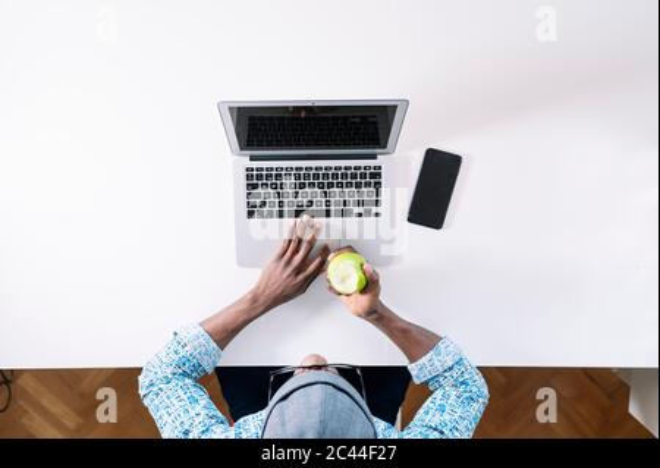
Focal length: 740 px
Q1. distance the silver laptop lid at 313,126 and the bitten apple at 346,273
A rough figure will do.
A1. 1 ft

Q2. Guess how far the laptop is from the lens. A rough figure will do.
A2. 5 ft

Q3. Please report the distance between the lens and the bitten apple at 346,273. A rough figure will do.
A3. 5 ft

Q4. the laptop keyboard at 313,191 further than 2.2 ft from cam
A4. yes

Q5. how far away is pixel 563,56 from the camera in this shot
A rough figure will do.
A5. 5 ft

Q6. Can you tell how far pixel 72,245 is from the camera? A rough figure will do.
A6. 5 ft

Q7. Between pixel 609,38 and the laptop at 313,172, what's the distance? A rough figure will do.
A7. 2 ft

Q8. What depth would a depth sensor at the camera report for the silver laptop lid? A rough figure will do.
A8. 5 ft

